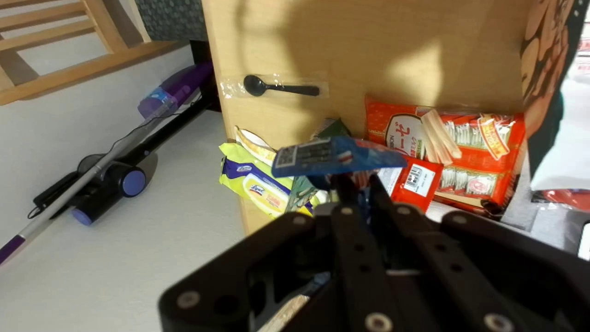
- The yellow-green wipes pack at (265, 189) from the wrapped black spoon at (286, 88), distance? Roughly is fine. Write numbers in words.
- twenty centimetres
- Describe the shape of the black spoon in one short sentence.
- It has a rounded bowl at one end and a long, thin, straight handle.
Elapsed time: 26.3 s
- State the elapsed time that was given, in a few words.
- 26.3 seconds
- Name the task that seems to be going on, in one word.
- Grasping
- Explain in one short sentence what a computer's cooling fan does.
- It moves air through the computer to carry heat away from its parts.
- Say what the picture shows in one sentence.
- A black gripper holds a blue packet above a light wooden surface with a black spoon, a yellow-green pack and red packaging on it.
